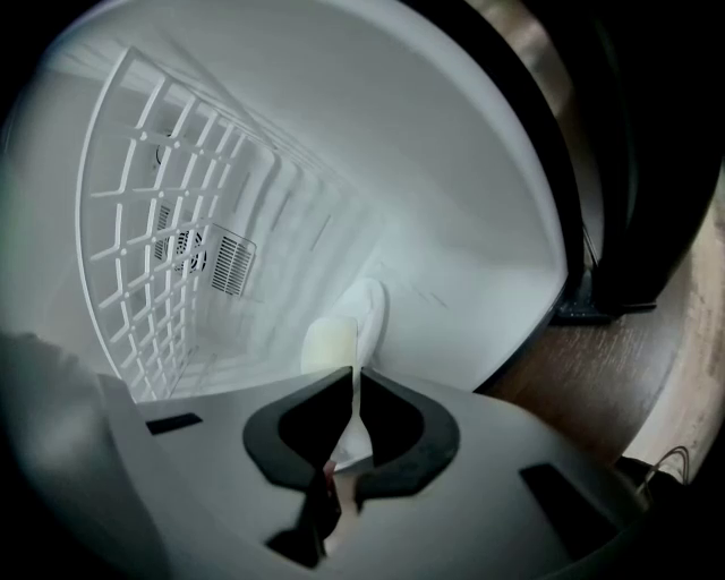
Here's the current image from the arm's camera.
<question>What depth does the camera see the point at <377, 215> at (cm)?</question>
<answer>22.5</answer>
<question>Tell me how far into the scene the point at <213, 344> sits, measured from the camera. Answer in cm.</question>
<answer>26.1</answer>
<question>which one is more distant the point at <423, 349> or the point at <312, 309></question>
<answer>point at <312, 309></answer>
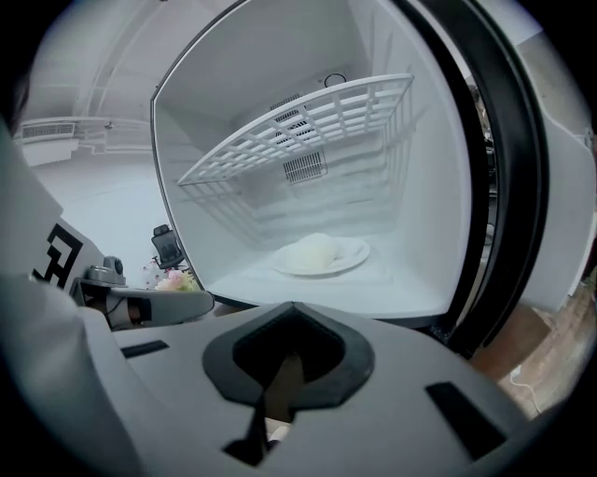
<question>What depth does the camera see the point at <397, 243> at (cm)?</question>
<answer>21.6</answer>
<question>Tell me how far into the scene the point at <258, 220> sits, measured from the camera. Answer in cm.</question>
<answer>39.4</answer>
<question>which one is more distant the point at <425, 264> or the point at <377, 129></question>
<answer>point at <377, 129></answer>
